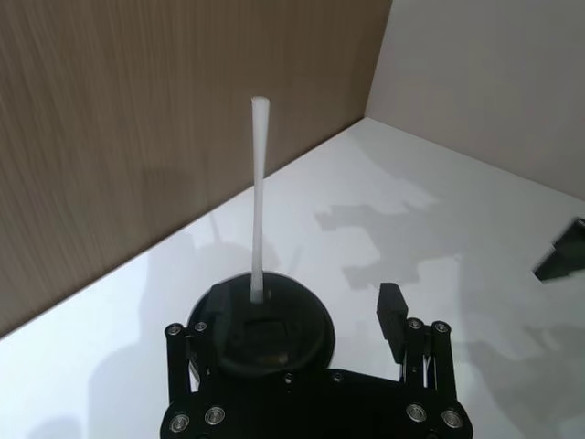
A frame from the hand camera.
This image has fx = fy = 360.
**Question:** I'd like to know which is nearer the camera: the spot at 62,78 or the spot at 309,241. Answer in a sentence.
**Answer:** Out of the spot at 62,78 and the spot at 309,241, closest to the camera is the spot at 62,78.

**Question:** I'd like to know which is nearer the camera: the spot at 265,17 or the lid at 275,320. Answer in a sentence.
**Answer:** Out of the spot at 265,17 and the lid at 275,320, closest to the camera is the lid at 275,320.

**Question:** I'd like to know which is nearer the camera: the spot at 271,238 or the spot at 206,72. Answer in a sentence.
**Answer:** Out of the spot at 271,238 and the spot at 206,72, closest to the camera is the spot at 206,72.

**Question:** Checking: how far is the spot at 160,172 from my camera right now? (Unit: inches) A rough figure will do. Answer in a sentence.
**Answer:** The depth of the spot at 160,172 is 13 in.

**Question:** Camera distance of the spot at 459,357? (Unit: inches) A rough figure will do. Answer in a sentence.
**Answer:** Relative to the camera, the spot at 459,357 sits at a depth of 13 in.

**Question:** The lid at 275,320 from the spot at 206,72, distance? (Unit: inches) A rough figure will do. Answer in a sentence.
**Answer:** From the lid at 275,320 to the spot at 206,72 it is 9 in.

